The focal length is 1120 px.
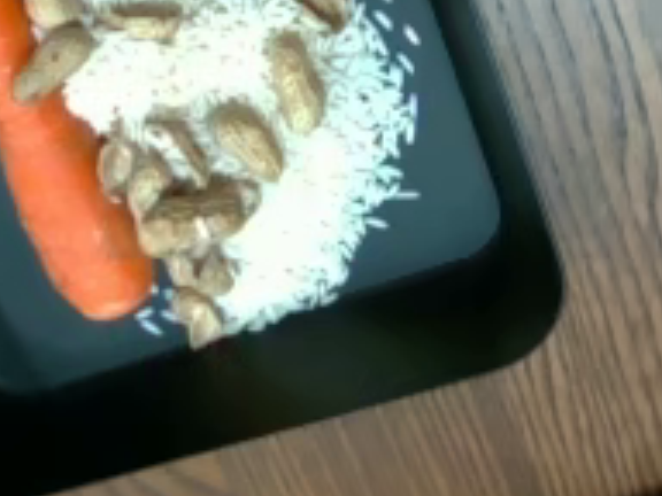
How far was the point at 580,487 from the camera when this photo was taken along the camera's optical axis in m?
0.362

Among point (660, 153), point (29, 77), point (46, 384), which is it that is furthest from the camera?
point (46, 384)

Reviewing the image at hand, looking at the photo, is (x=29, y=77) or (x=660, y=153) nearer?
(x=29, y=77)

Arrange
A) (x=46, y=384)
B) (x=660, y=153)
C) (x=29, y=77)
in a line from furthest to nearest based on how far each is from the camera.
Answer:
1. (x=46, y=384)
2. (x=660, y=153)
3. (x=29, y=77)

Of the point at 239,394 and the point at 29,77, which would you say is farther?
the point at 239,394

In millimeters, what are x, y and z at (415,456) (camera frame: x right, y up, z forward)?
(25, -63, 356)

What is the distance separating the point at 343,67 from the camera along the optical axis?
0.289 meters

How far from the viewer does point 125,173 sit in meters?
0.281

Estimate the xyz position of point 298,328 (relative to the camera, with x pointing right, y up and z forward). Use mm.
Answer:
(-10, -22, 326)

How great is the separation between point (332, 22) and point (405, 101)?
30 millimetres

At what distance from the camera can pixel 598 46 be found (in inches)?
11.51

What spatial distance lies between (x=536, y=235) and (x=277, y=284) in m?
0.072

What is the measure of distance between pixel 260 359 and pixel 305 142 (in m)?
0.069

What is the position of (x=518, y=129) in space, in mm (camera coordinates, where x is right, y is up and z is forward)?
(50, 32, 302)

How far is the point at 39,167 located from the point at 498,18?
0.123m

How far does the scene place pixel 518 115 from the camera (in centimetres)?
30.1

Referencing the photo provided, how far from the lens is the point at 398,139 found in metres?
0.300

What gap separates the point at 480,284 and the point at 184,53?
105mm

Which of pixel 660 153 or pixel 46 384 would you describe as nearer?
pixel 660 153

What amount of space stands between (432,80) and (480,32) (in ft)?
0.058

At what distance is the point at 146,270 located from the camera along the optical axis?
0.962ft

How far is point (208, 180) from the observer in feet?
0.934

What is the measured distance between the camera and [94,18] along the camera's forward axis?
0.272 meters
